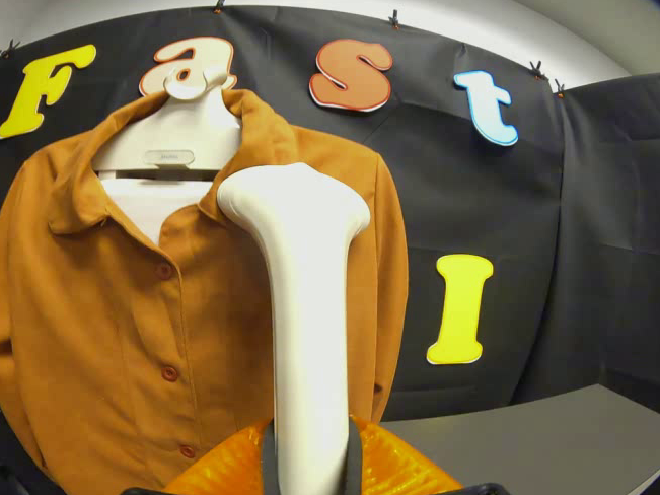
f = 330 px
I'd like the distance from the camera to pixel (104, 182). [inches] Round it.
10in
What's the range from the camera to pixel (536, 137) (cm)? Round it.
79cm
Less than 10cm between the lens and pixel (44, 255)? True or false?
false
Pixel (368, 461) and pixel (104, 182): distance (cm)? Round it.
31cm
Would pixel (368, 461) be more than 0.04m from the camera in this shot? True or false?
true
